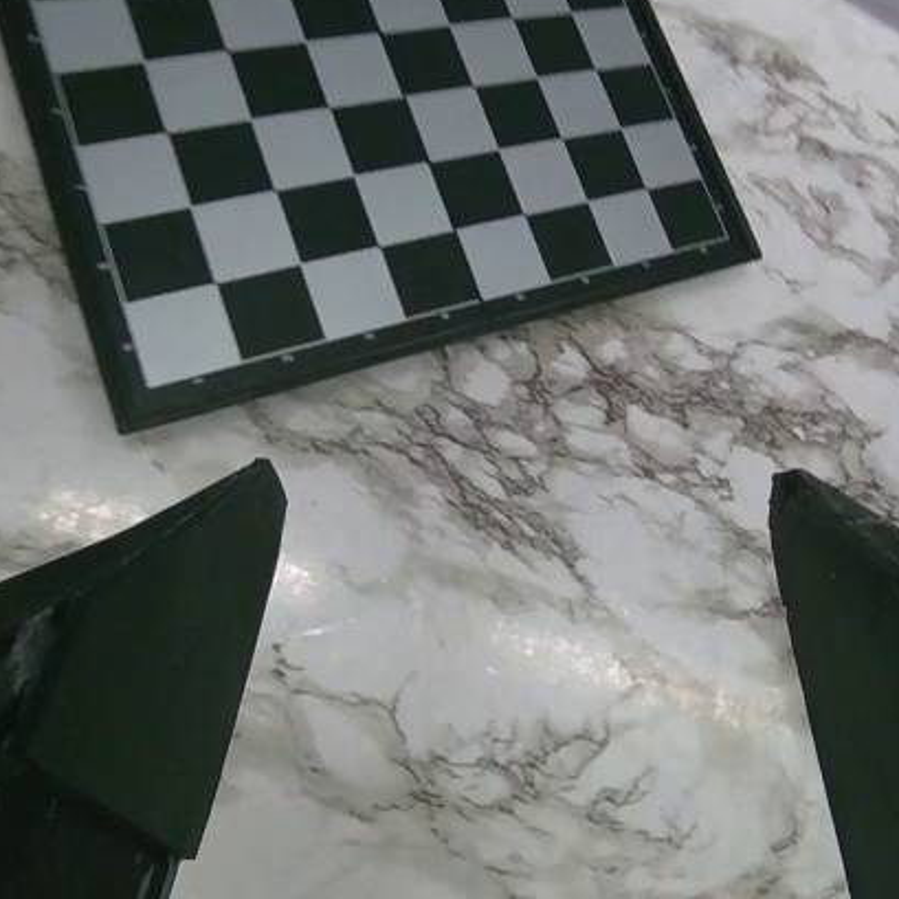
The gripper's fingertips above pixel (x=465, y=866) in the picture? Yes.
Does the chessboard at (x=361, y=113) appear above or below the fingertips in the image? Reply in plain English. The chessboard at (x=361, y=113) appears above the fingertips in the image.
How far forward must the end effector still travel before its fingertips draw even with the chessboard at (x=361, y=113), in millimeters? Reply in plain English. About 270 mm.
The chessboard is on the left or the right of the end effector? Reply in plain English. That's left.
